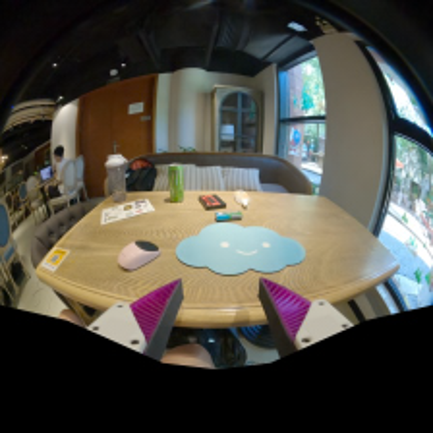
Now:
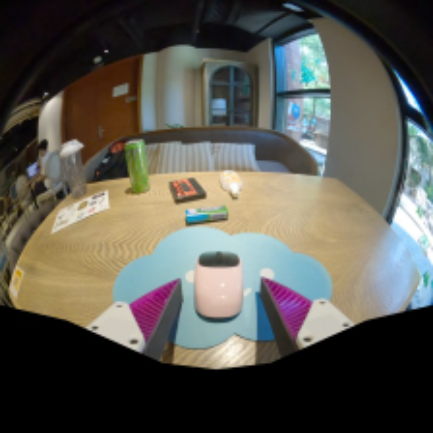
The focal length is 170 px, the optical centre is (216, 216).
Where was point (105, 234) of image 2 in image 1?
[159, 225]
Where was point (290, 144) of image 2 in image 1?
[290, 168]
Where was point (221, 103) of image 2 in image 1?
[229, 128]
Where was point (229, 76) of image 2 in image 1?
[237, 102]
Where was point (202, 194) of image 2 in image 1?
[223, 205]
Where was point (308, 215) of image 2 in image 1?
[294, 219]
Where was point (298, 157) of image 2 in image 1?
[296, 180]
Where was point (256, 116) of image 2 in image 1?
[261, 142]
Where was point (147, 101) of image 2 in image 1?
[161, 122]
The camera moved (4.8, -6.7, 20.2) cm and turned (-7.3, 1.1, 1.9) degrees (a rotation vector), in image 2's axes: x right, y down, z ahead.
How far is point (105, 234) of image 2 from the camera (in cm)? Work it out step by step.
In image 1: (159, 225)
Lens distortion: too large to triangulate
Estimated depth ≈ 29.8 cm
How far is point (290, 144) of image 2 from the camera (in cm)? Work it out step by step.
In image 1: (290, 168)
Lens distortion: too large to triangulate
Estimated depth ≈ 121.3 cm
